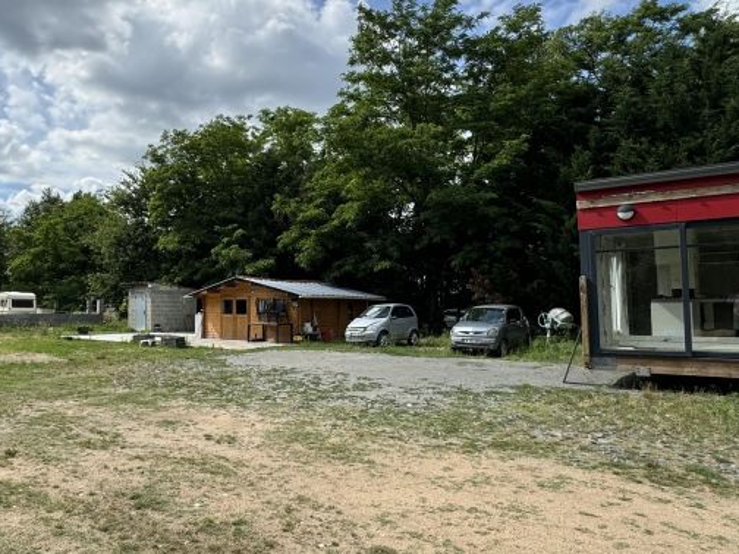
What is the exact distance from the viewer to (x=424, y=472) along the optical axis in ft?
19.6

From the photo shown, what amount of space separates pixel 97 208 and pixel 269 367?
3553 centimetres

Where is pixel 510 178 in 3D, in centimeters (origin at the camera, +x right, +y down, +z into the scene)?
(559, -404, 2773)

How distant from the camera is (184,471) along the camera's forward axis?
5.72 meters

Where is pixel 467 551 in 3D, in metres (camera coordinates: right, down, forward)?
(0.57, 1.68, 4.09)

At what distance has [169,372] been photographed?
45.2 feet

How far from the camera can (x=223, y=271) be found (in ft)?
110

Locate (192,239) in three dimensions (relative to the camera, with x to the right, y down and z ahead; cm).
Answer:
(-973, -205, 3455)

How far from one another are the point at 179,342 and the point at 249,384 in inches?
426

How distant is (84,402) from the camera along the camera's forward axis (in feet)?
31.6

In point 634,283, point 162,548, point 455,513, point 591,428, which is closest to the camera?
point 162,548

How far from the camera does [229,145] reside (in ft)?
117

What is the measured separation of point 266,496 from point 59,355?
581 inches

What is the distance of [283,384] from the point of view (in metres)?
12.2

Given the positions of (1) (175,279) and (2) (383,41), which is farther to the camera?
(1) (175,279)

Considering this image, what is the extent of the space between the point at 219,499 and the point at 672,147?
22565 mm

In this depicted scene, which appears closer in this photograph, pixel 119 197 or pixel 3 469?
pixel 3 469

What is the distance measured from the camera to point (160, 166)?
3552 cm

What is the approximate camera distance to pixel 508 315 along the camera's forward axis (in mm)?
20894

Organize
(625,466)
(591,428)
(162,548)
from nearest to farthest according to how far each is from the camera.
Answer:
(162,548), (625,466), (591,428)

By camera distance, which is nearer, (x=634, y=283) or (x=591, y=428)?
(x=591, y=428)

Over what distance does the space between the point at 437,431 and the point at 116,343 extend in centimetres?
1765

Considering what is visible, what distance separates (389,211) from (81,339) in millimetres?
14592
